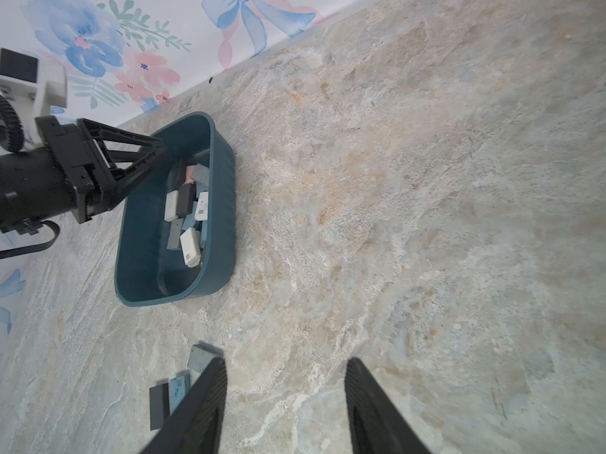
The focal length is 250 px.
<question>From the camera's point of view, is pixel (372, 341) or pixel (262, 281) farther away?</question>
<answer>pixel (262, 281)</answer>
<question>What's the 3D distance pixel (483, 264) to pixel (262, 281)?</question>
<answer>22.5 centimeters</answer>
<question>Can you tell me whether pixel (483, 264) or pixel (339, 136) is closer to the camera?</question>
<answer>pixel (483, 264)</answer>
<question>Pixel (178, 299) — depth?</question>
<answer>27.1 centimeters</answer>
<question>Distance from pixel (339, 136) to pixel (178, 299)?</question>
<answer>26.4 centimeters</answer>
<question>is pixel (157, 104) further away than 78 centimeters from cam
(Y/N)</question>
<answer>N</answer>
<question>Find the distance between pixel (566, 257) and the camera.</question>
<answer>21.6 centimeters</answer>
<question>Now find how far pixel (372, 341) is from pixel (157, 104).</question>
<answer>61.2 centimeters</answer>
